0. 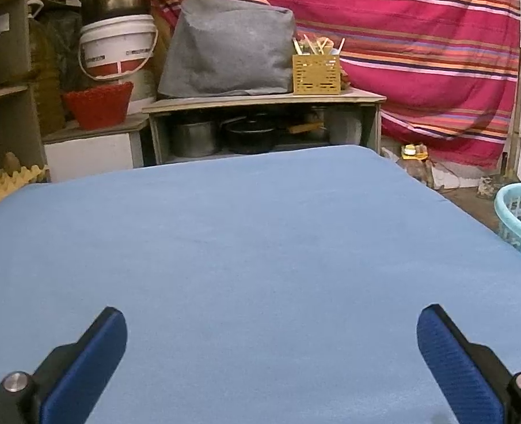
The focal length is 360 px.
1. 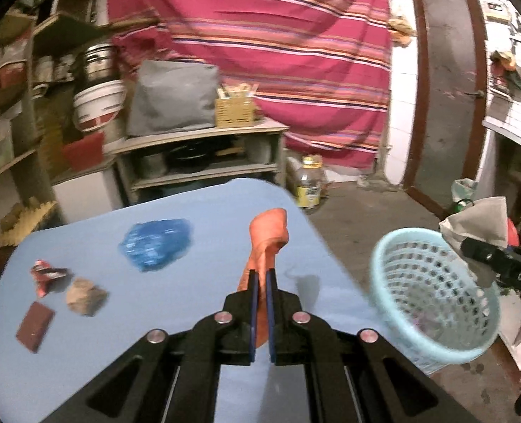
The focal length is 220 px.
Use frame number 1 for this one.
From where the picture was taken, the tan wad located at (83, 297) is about 19.5 cm away.
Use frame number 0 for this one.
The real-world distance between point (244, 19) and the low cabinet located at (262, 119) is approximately 35.9 cm.
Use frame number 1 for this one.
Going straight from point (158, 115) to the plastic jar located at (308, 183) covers 89.1 cm.
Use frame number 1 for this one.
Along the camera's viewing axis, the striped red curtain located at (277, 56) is 104.1 cm out.
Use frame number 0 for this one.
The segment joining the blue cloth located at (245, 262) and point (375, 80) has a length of 132.8 cm.
